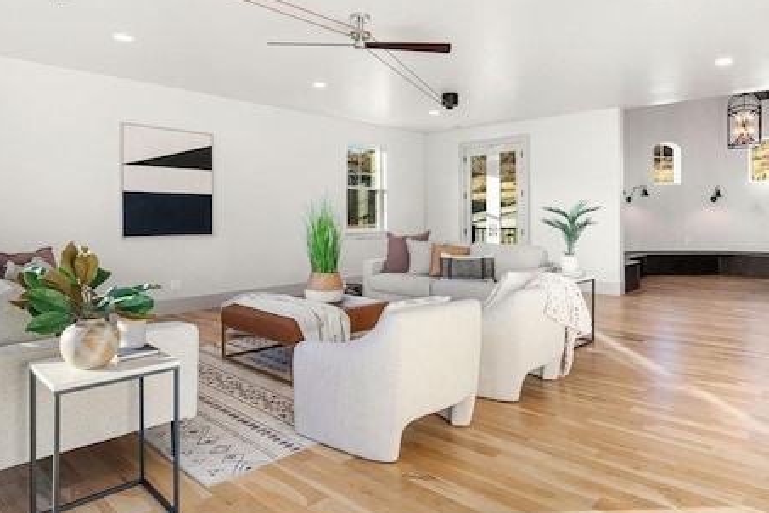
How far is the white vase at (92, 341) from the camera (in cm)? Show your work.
Opposite edges: (59, 344), (118, 344)
Physical size ~ 21.6 cm
Size in pixels = 118 - 59 = 59 px
Focal length ~ 530 px
Distance = focal length * physical size / size in pixels = 530 * 21.6 / 59 = 194.0 cm
